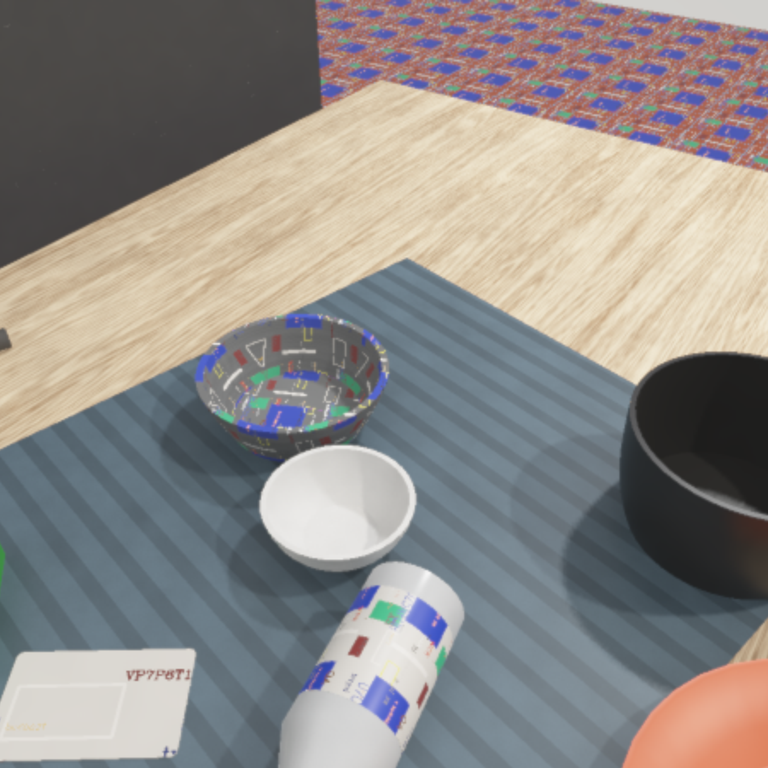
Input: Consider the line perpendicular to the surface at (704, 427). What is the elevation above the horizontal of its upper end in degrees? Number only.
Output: 13
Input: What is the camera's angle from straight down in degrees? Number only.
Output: 51
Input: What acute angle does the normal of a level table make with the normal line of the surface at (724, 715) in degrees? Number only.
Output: 22
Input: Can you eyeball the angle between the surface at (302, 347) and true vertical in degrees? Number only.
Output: 23
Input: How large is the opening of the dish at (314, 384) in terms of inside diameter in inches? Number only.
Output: 4.3
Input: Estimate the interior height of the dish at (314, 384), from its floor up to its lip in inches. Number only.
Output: 1.4
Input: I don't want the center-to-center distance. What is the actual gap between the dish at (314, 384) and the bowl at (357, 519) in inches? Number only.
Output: 0.4
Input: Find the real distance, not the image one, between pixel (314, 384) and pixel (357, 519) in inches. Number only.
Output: 4.9
